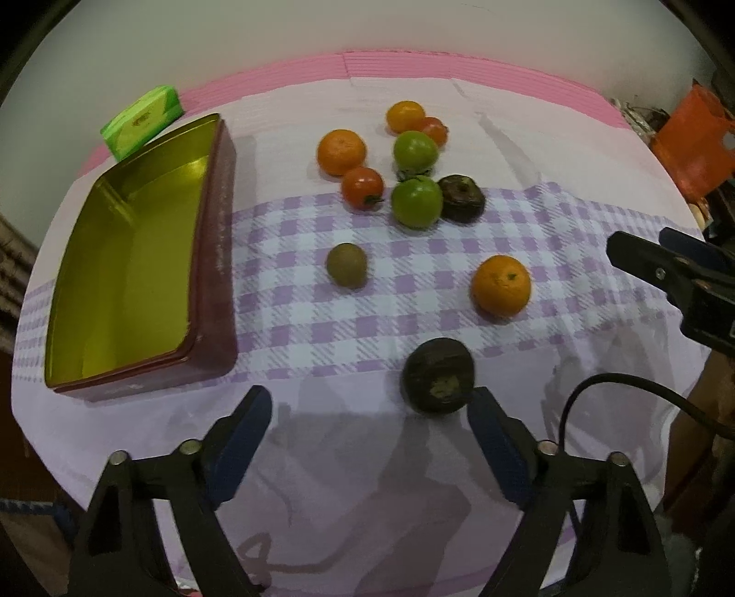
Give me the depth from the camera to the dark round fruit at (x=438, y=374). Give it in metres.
About 0.128 m.
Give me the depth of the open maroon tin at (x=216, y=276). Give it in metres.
About 0.149 m.
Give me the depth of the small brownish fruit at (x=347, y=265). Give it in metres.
About 0.158 m.
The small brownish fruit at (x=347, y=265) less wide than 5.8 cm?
yes
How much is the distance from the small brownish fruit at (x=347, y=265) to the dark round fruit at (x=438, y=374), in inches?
About 3.1 in.
